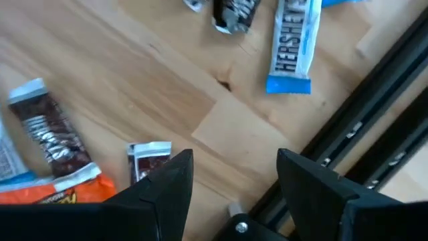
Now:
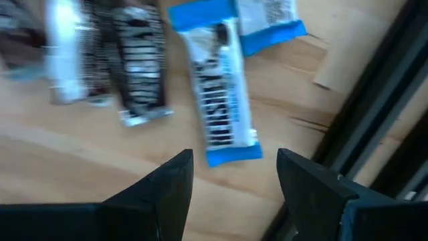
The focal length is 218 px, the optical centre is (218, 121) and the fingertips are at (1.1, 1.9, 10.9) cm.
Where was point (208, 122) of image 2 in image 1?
[279, 49]
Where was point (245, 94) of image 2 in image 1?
[316, 34]
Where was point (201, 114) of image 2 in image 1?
[276, 40]
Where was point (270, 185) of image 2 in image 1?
[299, 128]
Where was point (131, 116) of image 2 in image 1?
[217, 25]
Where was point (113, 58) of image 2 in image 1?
out of view
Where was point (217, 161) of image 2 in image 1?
[273, 88]
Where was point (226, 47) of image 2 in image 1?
out of view
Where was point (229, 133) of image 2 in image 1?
[293, 62]
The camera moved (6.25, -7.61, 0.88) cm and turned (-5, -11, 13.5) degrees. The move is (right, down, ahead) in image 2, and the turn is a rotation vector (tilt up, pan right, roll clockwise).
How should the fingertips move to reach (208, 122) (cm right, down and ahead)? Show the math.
In image 1: (279, 49)
Lens distortion: small
Corrected for the turn = (279, 49) rotated by (5, 11, -13.5) degrees = (307, 2)
Shift in y = 2 − 122 = -120 px
Pixels from centre = 2 − 121 = -119 px
Depth = (focal length × move down − pixels from centre × move ahead) ÷ shift = (218 × (-7.61) − (-119) × 0.88) ÷ (-120) = (-1658.98 − (-104.72)) ÷ (-120) = -1554.26 ÷ (-120) = 13.0 cm
Right of the camera = (x − centre x) × depth ÷ focal length = (208 − 218) × 13.0 ÷ 218 = -0.6 cm
Down from the camera = (y − centre y) × depth ÷ focal length = (122 − 121) × 13.0 ÷ 218 = 0.1 cm
From the fingertips = (right, down, depth) − fingertips = (-0.6, 0.1, 13.0) − (1.1, 1.9, 10.9) = (-1.7, -1.8, 2.1) cm
Between the fingers? no
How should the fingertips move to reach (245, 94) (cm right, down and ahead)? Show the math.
In image 1: (316, 34)
Lens distortion: small
Corrected for the turn = (316, 34) rotated by (5, 11, -13.5) degrees = (347, -29)
Shift in y = -29 − 94 = -123 px
Pixels from centre = -29 − 121 = -150 px
Depth = (focal length × move down − pixels from centre × move ahead) ÷ shift = (218 × (-7.61) − (-150) × 0.88) ÷ (-123) = (-1658.98 − (-132)) ÷ (-123) = -1526.98 ÷ (-123) = 12.4 cm
Right of the camera = (x − centre x) × depth ÷ focal length = (245 − 218) × 12.4 ÷ 218 = 1.5 cm
Down from the camera = (y − centre y) × depth ÷ focal length = (94 − 121) × 12.4 ÷ 218 = -1.5 cm
From the fingertips = (right, down, depth) − fingertips = (1.5, -1.5, 12.4) − (1.1, 1.9, 10.9) = (0.4, -3.4, 1.5) cm
Between the fingers? no
